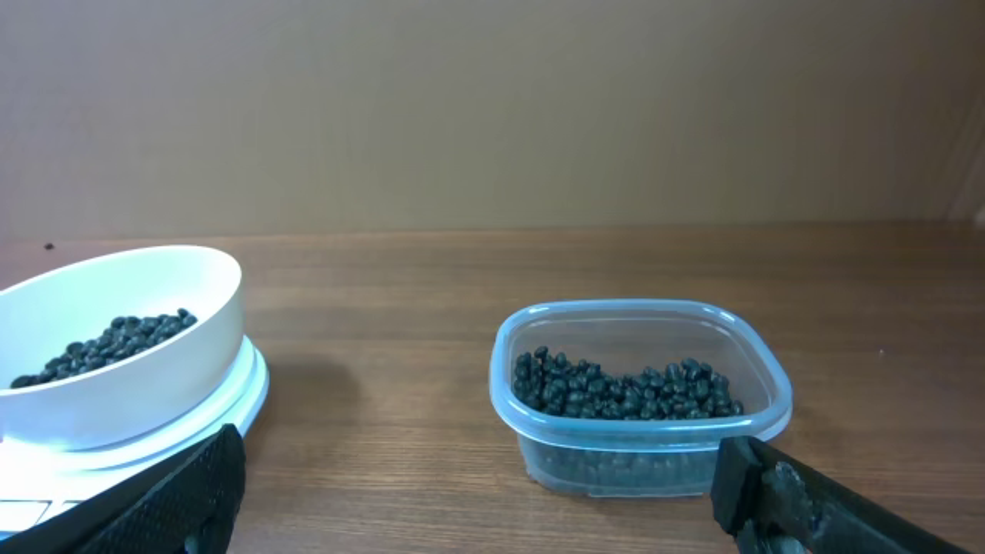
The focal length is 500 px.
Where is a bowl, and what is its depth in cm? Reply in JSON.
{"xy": [590, 456], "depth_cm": 26.7}
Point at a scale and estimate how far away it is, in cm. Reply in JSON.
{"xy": [50, 479], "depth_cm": 29.1}
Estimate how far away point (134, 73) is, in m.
0.560
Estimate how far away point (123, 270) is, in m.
0.379
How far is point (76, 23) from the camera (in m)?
0.537
